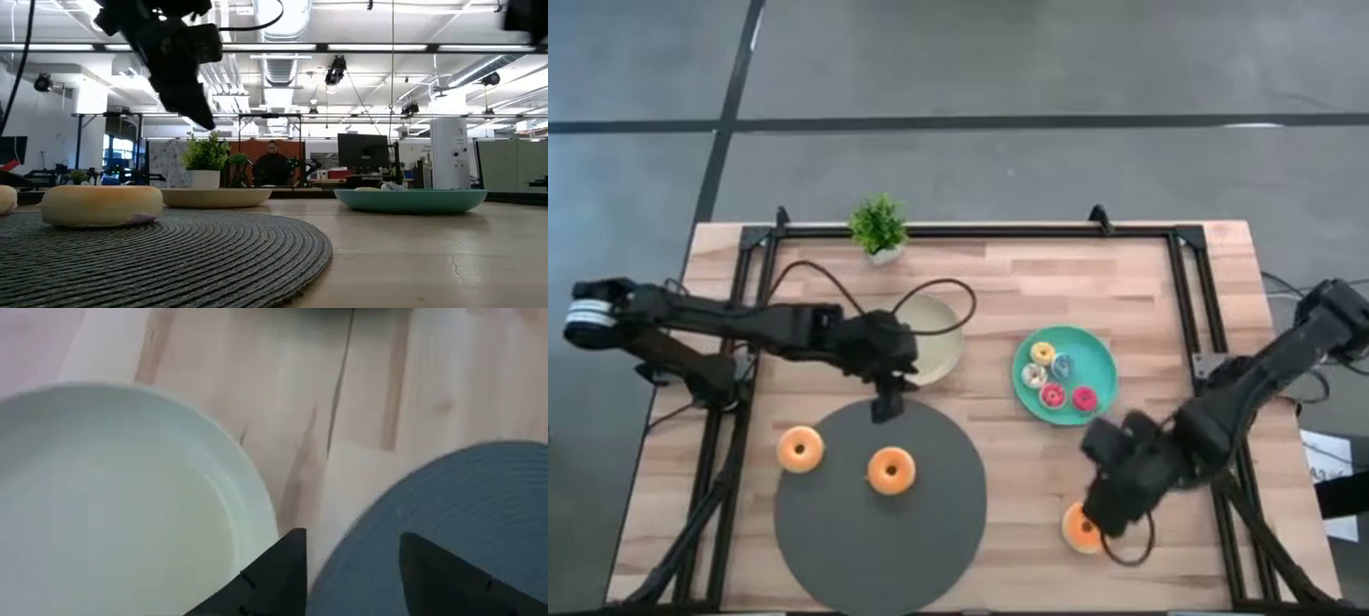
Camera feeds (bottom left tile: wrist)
Input: How deep is the beige plate at (98, 503) relative to the fingertips, in the gripper's pointing direction?
1. 95 mm 2. 179 mm
Output: 1
Input: In this picture, the beige plate at (98, 503) is left of the gripper or right?
1. right 2. left
Output: 2
